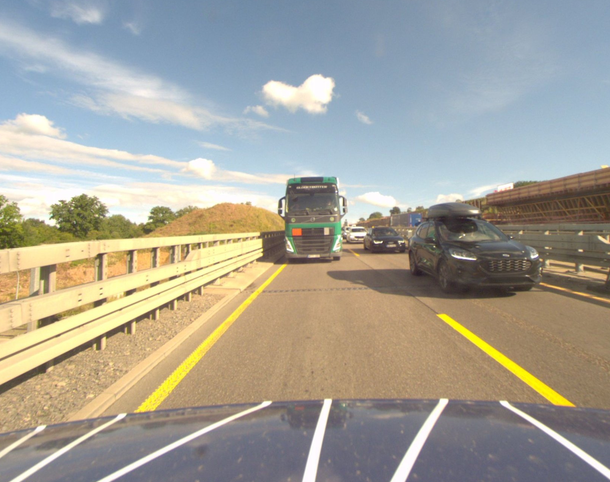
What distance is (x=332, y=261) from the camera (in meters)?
16.1

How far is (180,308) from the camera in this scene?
275 inches

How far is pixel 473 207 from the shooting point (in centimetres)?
4892

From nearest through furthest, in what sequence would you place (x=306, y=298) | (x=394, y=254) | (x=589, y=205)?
(x=306, y=298), (x=394, y=254), (x=589, y=205)

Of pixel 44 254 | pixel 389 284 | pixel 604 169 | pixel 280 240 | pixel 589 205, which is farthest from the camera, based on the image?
pixel 44 254

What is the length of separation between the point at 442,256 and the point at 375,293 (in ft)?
5.91

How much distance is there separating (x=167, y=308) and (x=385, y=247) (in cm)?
1447

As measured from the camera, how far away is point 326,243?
46.6 feet

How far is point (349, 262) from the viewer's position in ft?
50.6

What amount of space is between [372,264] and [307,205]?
4.30 metres

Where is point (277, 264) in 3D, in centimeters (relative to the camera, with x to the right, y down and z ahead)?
(-119, 103, 1555)

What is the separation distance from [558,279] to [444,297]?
3.77 meters

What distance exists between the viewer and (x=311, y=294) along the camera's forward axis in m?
8.42

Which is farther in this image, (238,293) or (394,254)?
(394,254)

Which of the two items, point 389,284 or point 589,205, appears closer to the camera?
point 389,284

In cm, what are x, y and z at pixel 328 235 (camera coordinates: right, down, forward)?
(106, -23, 1454)

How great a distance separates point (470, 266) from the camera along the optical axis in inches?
264

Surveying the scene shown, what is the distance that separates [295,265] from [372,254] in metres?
5.87

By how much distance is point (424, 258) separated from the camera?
836 centimetres

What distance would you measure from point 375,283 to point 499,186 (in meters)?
39.8

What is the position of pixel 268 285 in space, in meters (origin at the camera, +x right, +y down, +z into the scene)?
(-1.00, 1.27, 9.98)

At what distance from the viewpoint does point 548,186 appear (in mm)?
32162

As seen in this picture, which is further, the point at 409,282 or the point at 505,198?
the point at 505,198
